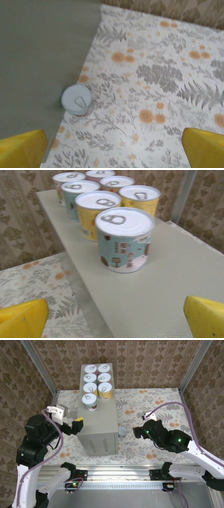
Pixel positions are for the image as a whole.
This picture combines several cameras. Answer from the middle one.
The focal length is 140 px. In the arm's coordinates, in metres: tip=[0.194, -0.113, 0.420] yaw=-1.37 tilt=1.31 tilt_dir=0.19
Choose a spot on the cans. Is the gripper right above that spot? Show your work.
Cans: pixel (125, 240)
Going straight down, the gripper lands at: (114, 334)
Error right in the image ~ 0.011 m
Error up in the image ~ 0.076 m
Image right, in the arm's axes = (cos(yaw), sin(yaw)) = (cos(-1.37), sin(-1.37)) = (0.199, -0.980)
Image up, in the arm's axes = (-sin(yaw), cos(yaw)) = (0.980, 0.199)
Move = error right * image right + error up * image up = 0.011 * (0.199, -0.980) + 0.076 * (0.980, 0.199) = (0.077, 0.004) m
Goal = tip + move = (0.194, -0.113) + (0.077, 0.004) = (0.271, -0.109) m
Length of the move = sqrt(0.077**2 + 0.004**2) = 0.077 m
Lined up (within 0.02 m)? 0.077 >= 0.02, so no
